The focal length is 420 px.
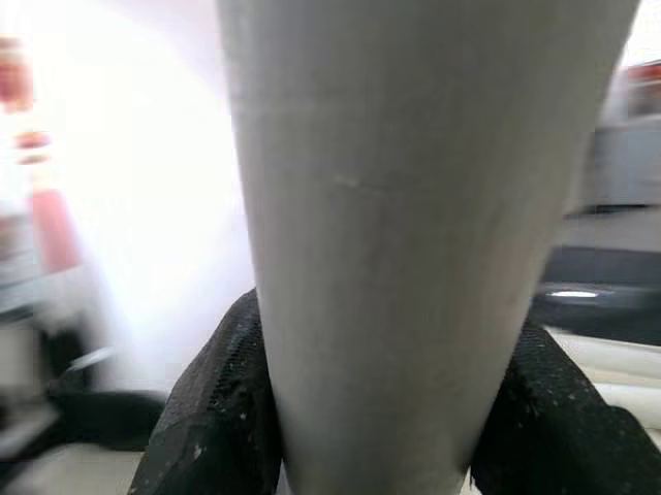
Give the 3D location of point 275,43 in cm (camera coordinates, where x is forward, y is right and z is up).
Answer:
(4.6, -0.6, 2.2)

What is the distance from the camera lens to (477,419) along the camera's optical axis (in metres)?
0.061

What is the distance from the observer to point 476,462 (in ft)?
0.216

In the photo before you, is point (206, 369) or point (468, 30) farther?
point (206, 369)

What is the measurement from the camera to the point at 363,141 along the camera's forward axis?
48 millimetres

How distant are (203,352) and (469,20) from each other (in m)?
0.056

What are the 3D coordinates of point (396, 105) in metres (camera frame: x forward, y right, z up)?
(0.046, 0.007, 0.015)

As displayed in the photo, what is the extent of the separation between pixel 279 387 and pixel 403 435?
18 millimetres

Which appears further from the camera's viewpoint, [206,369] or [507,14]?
[206,369]

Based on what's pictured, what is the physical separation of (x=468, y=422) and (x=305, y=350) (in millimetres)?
26

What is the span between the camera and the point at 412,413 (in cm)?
5.4

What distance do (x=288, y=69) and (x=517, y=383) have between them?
52 millimetres

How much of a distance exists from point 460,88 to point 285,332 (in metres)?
0.035

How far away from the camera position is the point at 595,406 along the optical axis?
0.184 ft

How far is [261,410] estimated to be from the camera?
62 millimetres

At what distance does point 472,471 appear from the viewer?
0.068 metres

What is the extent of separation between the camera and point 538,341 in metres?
0.066

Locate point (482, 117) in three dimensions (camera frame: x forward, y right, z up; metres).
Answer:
(0.046, 0.017, 0.014)

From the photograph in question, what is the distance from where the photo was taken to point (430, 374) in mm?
52
